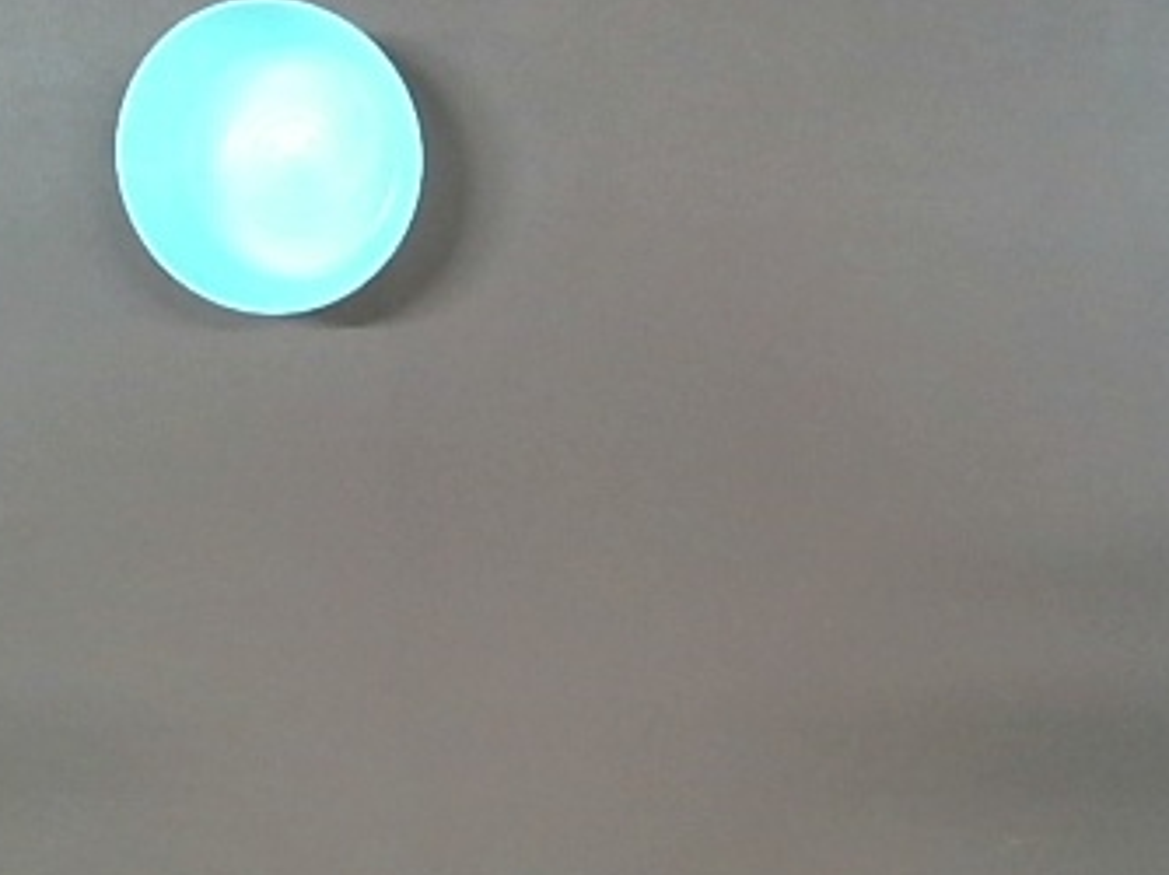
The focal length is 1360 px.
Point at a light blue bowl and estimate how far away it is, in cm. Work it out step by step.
Pixel: (271, 141)
Endpoints: (117, 155), (421, 155)
Size in pixels = 421 - 117 = 304 px
Real size ~ 11.9 cm
Distance from the camera = focal length * real size / size in pixels = 1360 * 11.9 / 304 = 53.2 cm
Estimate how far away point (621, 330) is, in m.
0.568
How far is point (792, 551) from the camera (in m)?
0.581
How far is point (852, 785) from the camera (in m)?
0.597
